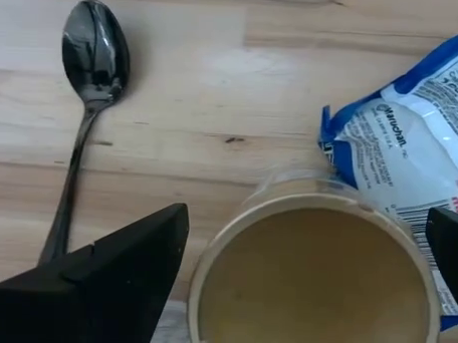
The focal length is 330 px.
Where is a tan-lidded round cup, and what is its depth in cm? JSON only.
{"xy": [313, 273], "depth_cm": 7.5}
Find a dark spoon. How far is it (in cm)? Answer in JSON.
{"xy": [94, 45], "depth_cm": 16.4}
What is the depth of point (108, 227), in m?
0.192
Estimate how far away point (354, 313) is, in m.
0.075
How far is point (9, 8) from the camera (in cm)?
18.6
